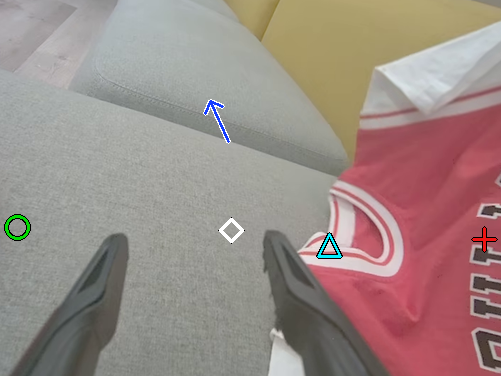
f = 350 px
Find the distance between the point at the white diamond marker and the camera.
27.7 centimeters
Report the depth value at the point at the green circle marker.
18.7 centimeters
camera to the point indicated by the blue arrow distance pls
61.3 centimeters
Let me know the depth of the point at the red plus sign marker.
24.9 centimeters
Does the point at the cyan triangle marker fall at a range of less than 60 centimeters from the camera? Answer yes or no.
Yes
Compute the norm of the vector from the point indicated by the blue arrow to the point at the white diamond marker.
38.7 centimeters
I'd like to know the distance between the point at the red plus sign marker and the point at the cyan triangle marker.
9.9 centimeters
